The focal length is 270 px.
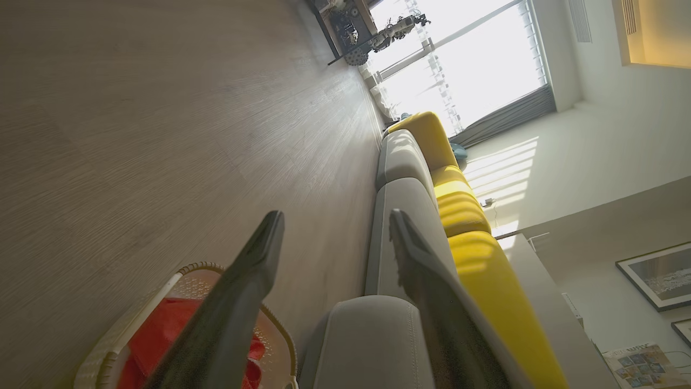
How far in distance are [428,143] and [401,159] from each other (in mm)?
1045

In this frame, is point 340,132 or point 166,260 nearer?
point 166,260

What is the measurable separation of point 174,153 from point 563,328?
199.9cm

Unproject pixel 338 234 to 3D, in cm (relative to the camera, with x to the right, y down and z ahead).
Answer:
(-2.3, 22.1, 121.0)

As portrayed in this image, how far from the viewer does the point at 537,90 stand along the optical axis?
352.4 cm

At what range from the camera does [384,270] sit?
115.3 centimetres

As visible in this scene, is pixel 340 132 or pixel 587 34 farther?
pixel 587 34

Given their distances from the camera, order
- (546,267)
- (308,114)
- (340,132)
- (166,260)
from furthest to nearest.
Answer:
1. (546,267)
2. (340,132)
3. (308,114)
4. (166,260)

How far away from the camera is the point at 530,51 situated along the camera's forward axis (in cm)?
340.8

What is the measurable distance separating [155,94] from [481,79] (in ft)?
13.205

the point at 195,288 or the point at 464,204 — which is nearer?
the point at 195,288

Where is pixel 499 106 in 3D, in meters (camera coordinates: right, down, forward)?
(2.238, -1.154, 3.717)

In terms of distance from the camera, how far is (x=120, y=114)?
0.536 meters

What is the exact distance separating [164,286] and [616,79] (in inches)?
172.47

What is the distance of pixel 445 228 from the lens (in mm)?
2083

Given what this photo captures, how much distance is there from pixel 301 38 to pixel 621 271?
9.365 ft

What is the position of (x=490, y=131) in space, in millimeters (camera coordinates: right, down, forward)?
(2164, -817, 3818)

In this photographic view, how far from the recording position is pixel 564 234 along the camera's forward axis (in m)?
2.148

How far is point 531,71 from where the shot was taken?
137.51 inches

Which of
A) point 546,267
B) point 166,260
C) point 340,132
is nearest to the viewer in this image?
point 166,260

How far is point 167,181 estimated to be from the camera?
577 millimetres

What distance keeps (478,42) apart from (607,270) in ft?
9.879

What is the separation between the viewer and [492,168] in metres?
3.154
